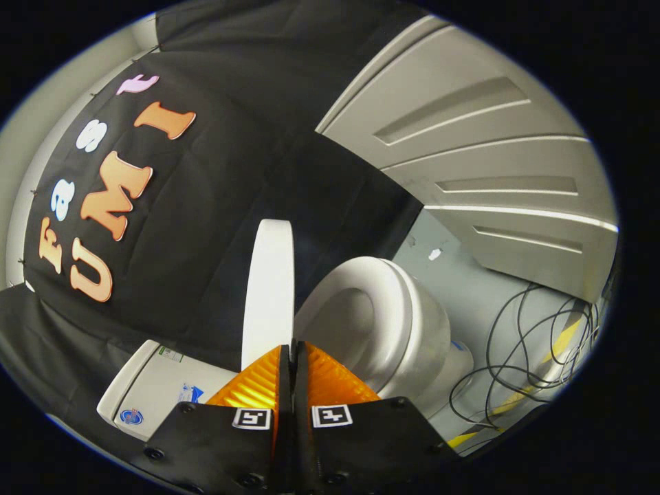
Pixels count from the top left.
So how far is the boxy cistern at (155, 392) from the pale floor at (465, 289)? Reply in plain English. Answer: About 35.0 inches apart.
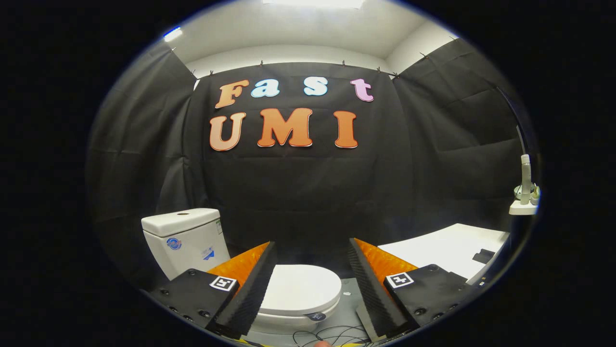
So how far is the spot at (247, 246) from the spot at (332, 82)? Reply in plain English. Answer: About 67.9 inches apart.
